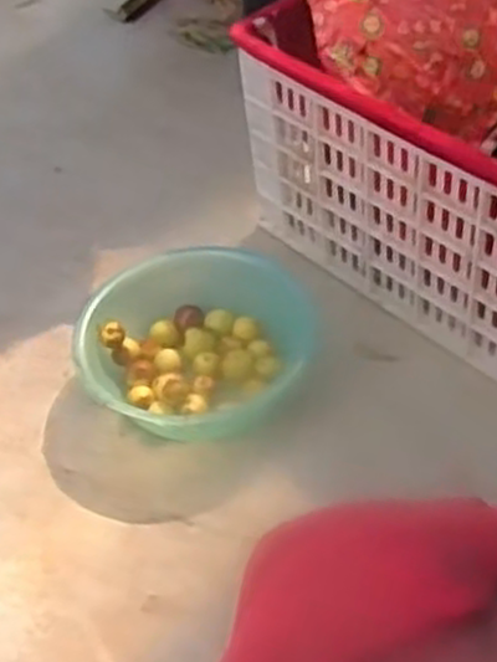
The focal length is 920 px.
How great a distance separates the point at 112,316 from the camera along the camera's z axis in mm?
1117

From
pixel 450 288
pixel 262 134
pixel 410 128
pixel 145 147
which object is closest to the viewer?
pixel 410 128

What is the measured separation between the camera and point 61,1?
178.9cm

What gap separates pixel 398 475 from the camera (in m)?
0.974

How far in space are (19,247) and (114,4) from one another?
67.1 centimetres

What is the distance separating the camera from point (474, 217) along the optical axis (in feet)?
3.128

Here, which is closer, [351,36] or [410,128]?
[410,128]

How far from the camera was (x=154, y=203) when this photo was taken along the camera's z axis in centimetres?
134.3

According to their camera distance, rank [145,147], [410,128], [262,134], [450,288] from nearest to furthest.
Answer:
[410,128] < [450,288] < [262,134] < [145,147]

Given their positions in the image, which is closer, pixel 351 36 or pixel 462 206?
pixel 462 206

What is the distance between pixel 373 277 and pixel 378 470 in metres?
0.272

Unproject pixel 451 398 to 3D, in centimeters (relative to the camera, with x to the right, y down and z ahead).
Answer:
(22.5, 7.5, 102.4)

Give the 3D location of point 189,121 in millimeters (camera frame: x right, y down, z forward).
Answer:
(-94, -332, 1482)

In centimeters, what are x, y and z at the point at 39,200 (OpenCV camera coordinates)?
(-30.9, -19.1, 136.4)

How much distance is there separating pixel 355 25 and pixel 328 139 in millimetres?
134

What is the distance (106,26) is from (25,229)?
575 mm

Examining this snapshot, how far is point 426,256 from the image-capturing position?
105.3 centimetres

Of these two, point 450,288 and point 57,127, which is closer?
point 450,288

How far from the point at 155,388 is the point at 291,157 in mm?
336

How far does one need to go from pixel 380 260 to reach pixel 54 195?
0.523 meters

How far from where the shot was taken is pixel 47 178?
1405 millimetres

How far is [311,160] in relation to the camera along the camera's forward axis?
1.128 meters

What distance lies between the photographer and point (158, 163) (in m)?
1.412
